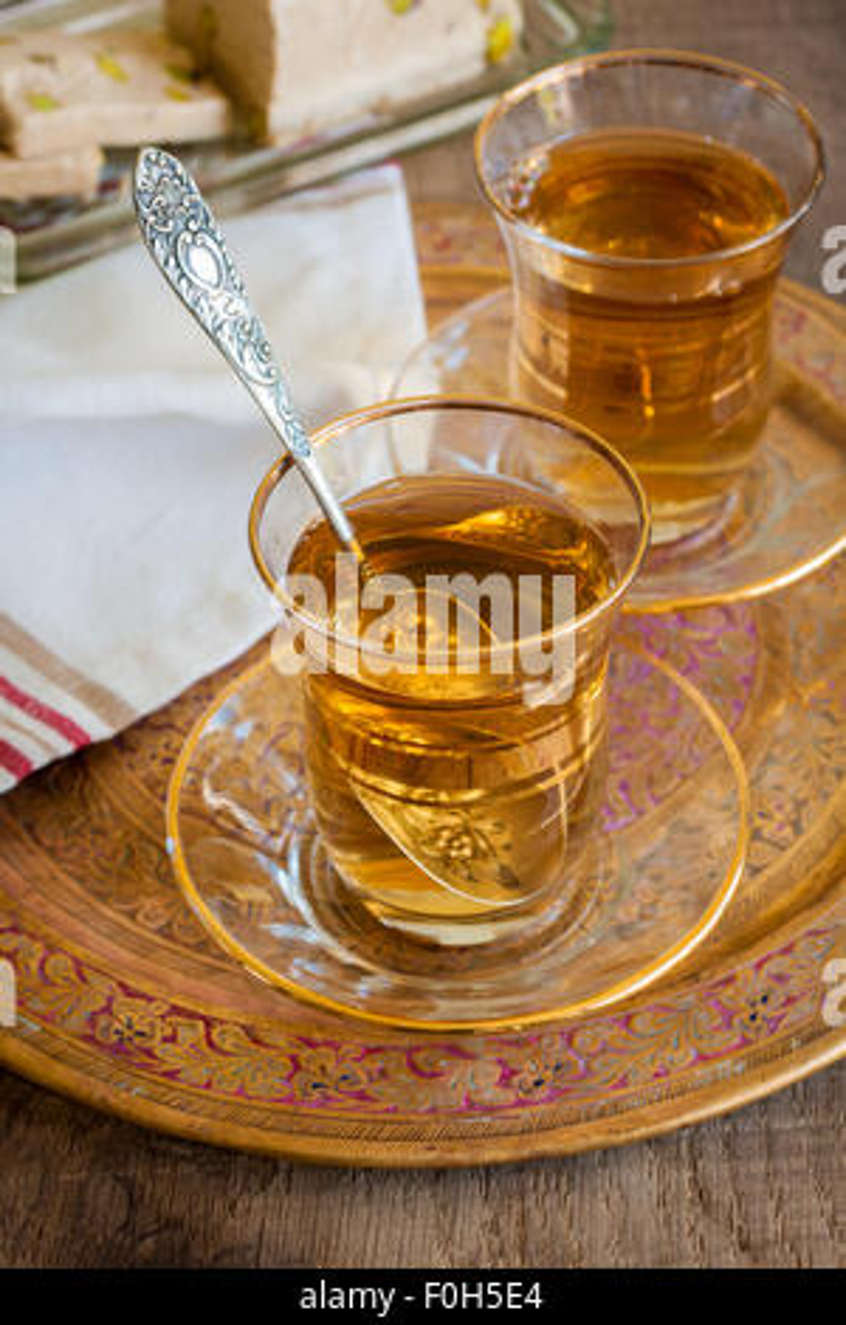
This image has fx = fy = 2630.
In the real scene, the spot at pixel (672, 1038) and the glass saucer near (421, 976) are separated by 44 mm, point to point.
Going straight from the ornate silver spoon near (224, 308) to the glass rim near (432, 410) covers 41 mm.
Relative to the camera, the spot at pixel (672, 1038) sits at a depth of 437 mm.
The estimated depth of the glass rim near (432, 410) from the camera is 455 mm.
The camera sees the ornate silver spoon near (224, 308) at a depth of 443 mm.
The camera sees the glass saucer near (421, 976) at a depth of 448 mm.
